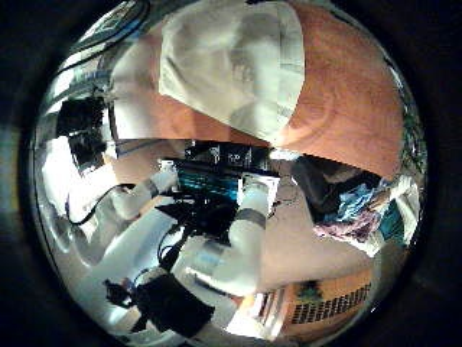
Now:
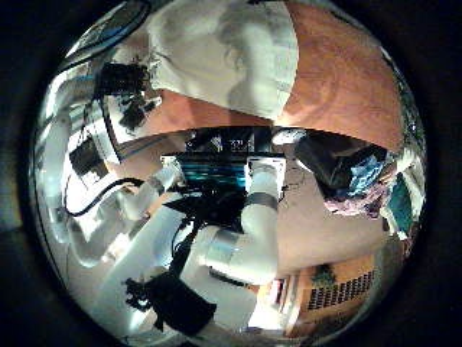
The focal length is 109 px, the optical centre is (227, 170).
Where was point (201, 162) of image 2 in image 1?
[197, 171]
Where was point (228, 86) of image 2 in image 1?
[232, 104]
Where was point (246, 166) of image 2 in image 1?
[240, 181]
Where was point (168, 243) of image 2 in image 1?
[155, 246]
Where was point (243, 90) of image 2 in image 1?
[245, 110]
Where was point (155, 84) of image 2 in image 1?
[161, 90]
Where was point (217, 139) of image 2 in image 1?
[215, 149]
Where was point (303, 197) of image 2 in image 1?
[295, 214]
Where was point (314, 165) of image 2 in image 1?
[305, 187]
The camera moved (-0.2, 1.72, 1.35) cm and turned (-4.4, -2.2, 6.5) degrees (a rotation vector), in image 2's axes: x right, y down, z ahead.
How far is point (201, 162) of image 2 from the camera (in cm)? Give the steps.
Same point in image 1: (197, 171)
Lens distortion: small
Without the rotation = (197, 171) rotated by (4.4, 2.2, -6.5) degrees = (201, 166)
Parallax in y = 166 - 162 = 4 px, too small to triangulate
Depth by eye ~ 46.6 cm
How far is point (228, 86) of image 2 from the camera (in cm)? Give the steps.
Same point in image 1: (232, 104)
Lens distortion: too large to triangulate
Depth by eye ~ 22.3 cm
